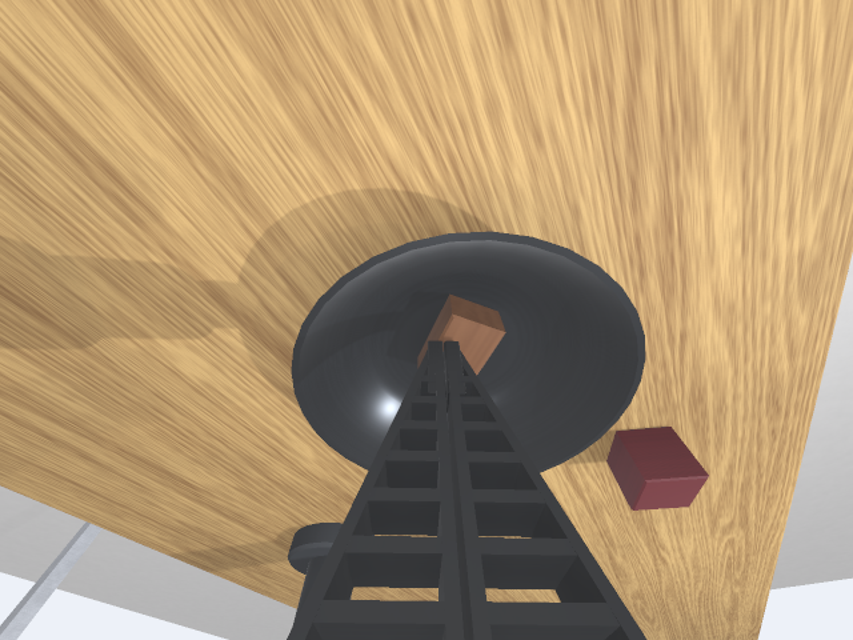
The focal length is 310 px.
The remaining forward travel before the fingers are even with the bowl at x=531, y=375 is 2.1 centimetres.
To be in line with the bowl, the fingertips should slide 5.5 centimetres to the right.
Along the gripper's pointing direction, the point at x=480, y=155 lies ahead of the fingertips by 2.6 centimetres.
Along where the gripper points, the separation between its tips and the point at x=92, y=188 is 2.6 centimetres.
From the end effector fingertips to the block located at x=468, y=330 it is 1.6 centimetres.
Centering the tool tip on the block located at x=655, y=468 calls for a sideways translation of 14.0 centimetres to the right.
